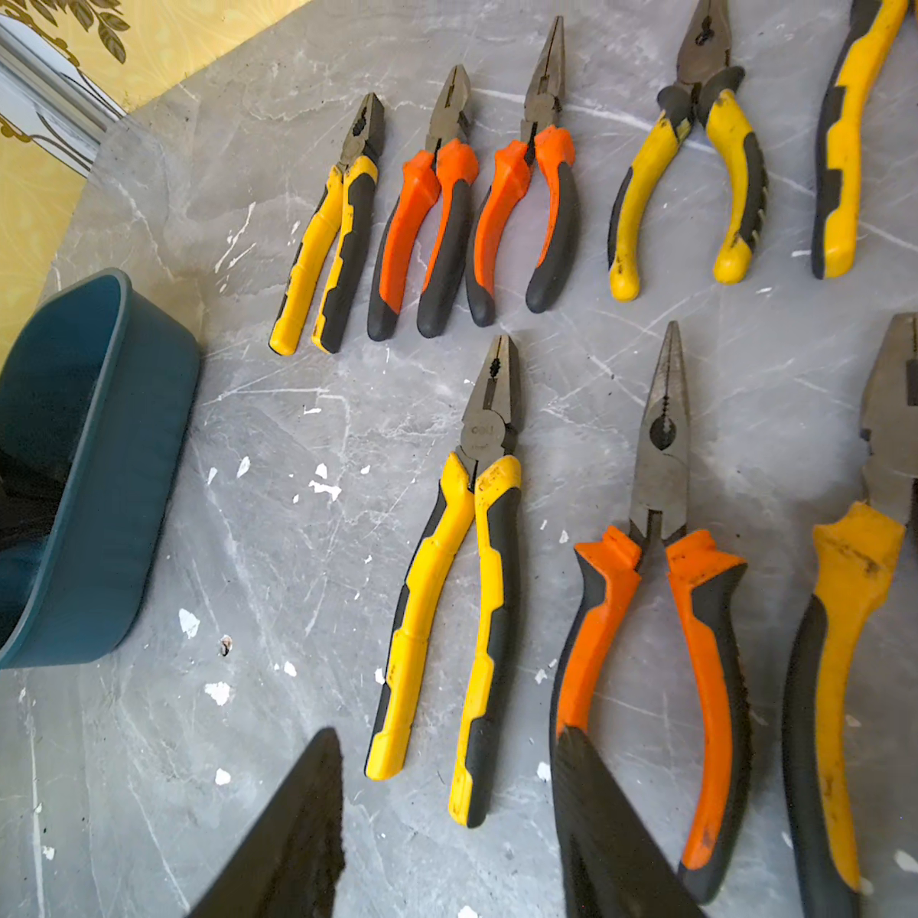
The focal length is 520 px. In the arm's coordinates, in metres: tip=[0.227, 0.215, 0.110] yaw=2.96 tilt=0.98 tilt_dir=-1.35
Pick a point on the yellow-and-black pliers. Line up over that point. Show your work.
Yellow-and-black pliers: pixel (699, 100)
Spot straight below the gripper: (594, 730)
Gap right in the picture ≈ 0.075 m
Gap up in the picture ≈ 0.229 m
Picture right, in the arm's axes = (cos(yaw), sin(yaw)) = (cos(2.96), sin(2.96)) = (-0.984, 0.181)
Picture up, in the arm's axes = (-sin(yaw), cos(yaw)) = (-0.181, -0.984)
Move = gap right · picture right + gap up · picture up = 0.075 · (-0.984, 0.181) + 0.229 · (-0.181, -0.984) = (-0.115, -0.212) m
Target = tip + move = (0.227, 0.215) + (-0.115, -0.212) = (0.112, 0.003) m
Length of the move = √((-0.115)² + (-0.212)²) = 0.241 m
Lined up before the move (within 0.02 m)? 0.241 ≥ 0.02, so no
